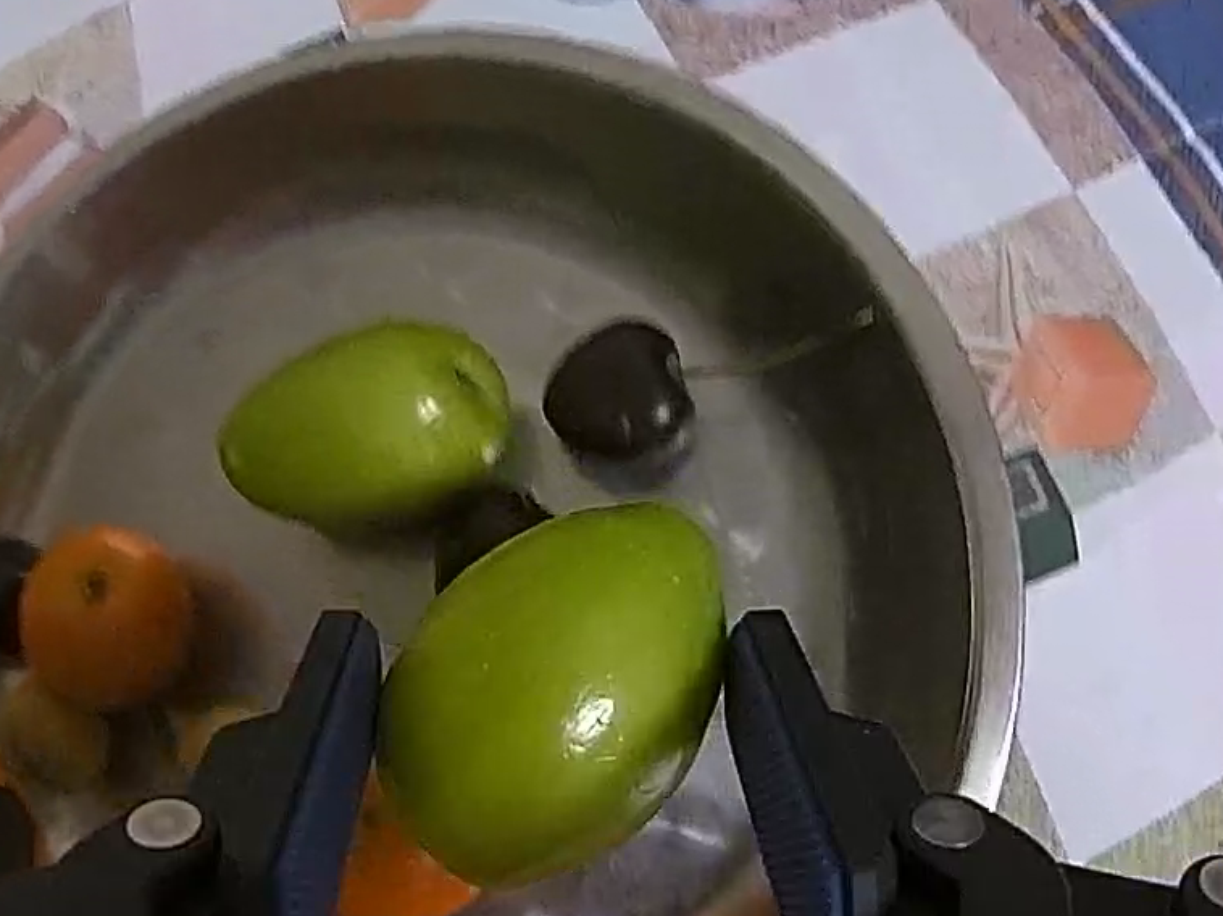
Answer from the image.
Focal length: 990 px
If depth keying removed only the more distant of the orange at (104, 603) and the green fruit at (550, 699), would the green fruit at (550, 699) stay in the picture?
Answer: Yes
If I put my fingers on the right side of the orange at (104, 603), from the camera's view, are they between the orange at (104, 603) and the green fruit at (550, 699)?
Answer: Yes
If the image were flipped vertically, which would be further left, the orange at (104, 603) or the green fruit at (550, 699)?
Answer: The orange
